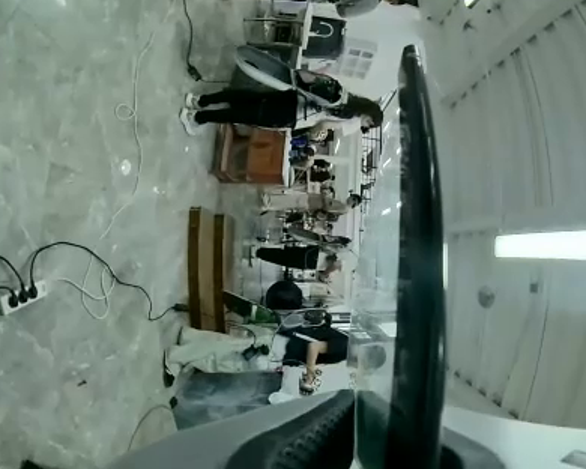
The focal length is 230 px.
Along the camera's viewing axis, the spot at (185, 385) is 1.56 metres out.
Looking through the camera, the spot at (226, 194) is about 2.90 metres away.
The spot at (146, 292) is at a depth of 1.38 metres.
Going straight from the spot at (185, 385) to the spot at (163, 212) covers 1.32 metres.
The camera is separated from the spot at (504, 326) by 1.43 metres.
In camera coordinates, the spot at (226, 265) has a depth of 2.33 metres.
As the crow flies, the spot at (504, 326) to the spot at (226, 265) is 2.86 metres.
